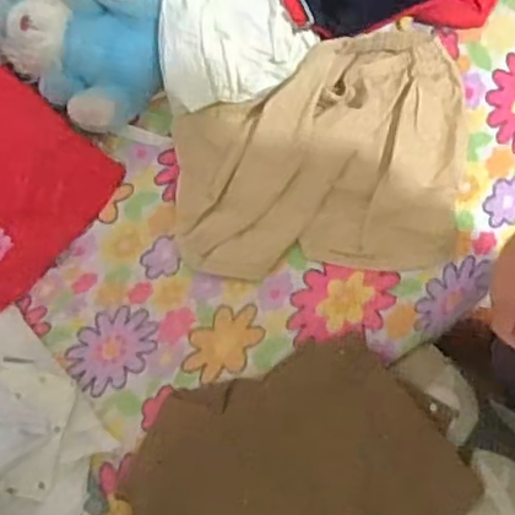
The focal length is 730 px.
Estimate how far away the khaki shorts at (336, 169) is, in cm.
92.2
